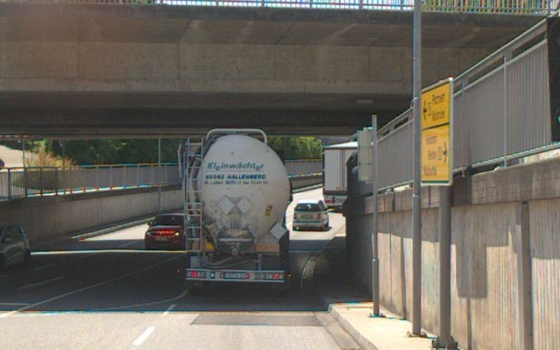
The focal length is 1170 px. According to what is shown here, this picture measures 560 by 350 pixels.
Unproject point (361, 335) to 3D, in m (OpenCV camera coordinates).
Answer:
(1.30, 2.45, 18.72)

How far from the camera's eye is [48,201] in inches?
2148

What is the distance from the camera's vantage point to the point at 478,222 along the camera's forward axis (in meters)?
14.7

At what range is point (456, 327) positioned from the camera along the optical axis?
16.5 metres

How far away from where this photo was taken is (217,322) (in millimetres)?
22243

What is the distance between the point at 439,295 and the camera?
17.6m

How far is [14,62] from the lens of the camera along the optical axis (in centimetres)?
2928

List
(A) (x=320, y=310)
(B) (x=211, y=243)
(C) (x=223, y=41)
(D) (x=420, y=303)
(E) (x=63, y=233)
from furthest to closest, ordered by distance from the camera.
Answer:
(E) (x=63, y=233) > (C) (x=223, y=41) > (B) (x=211, y=243) > (A) (x=320, y=310) > (D) (x=420, y=303)

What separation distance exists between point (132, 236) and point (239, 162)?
32535mm

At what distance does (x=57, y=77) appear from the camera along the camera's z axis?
29444mm

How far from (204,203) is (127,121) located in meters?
14.4

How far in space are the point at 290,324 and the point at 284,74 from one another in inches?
393

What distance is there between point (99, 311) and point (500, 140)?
42.5ft

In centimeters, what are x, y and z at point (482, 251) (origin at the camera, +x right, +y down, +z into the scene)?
(251, 91, 1459)

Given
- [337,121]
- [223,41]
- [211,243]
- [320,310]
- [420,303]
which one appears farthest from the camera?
[337,121]

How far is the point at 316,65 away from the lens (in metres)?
30.8

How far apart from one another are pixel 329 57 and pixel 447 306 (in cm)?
1603

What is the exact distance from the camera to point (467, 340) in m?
15.8

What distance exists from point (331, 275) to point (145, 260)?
37.2ft

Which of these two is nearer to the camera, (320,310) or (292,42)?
(320,310)

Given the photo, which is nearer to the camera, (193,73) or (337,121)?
(193,73)

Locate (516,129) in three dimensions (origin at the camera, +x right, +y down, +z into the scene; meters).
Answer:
(2.59, -0.46, 12.92)
